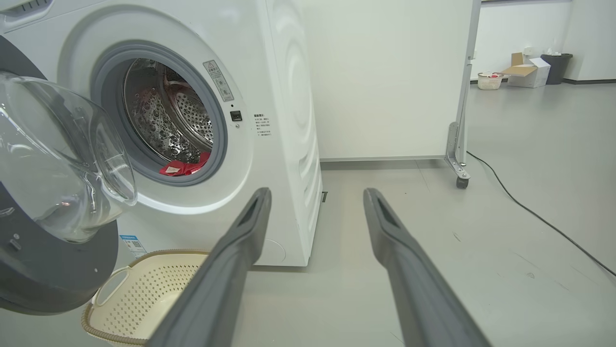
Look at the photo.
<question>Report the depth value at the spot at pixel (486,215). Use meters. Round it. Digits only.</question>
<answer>0.76</answer>
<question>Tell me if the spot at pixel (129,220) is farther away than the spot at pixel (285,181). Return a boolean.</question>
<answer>True</answer>
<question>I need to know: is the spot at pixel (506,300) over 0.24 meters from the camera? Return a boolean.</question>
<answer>True</answer>
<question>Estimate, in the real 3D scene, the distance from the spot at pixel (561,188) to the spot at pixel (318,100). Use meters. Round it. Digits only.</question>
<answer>0.97</answer>
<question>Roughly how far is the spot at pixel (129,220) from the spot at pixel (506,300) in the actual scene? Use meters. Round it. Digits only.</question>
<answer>0.97</answer>
